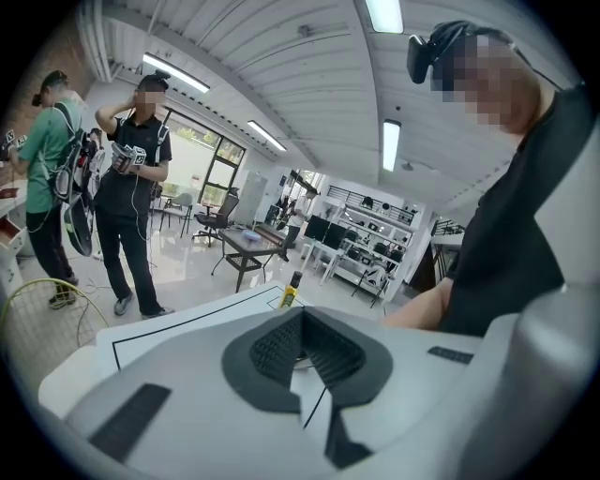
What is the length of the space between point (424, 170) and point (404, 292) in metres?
3.910

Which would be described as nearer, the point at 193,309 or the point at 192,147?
the point at 193,309

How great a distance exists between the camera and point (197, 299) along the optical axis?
125.6 cm

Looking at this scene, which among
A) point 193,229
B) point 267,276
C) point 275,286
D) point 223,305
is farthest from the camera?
point 193,229

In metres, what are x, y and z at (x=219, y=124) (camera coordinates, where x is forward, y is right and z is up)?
(2.739, -2.087, 2.951)

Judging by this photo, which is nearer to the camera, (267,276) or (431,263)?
(267,276)

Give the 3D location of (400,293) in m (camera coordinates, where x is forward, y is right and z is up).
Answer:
(3.811, 3.163, -1.749)

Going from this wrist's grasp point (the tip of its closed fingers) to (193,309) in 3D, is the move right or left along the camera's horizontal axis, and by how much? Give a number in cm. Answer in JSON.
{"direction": "left", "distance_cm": 36.8}

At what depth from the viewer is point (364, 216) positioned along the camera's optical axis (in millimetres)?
3335

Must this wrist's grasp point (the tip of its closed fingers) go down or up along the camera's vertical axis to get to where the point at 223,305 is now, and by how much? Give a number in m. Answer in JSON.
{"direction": "down", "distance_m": 0.195}

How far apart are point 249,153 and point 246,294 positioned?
4.672 m

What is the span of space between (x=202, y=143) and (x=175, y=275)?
3578 millimetres

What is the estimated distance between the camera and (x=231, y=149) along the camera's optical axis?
3.688 m

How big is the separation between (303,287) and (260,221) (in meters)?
3.543

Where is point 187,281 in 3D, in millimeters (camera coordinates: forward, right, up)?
(1399, -1360, -513)

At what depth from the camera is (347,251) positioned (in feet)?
11.122

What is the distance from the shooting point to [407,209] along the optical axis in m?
5.579

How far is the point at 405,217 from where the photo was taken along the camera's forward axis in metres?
5.579

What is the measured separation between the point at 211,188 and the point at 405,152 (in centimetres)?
490.3

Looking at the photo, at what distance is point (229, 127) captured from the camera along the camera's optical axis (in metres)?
2.972

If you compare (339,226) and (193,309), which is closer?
(193,309)

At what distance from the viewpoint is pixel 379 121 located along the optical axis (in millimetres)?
1344

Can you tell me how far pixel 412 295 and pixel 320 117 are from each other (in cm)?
555.5

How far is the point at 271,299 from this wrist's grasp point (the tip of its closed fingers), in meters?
0.584

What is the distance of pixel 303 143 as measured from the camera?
318.7cm

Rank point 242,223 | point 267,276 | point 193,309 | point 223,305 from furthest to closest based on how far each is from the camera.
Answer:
point 242,223 → point 267,276 → point 223,305 → point 193,309

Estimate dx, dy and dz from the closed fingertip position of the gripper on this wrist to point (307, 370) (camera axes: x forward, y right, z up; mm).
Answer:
(251, 10, -374)
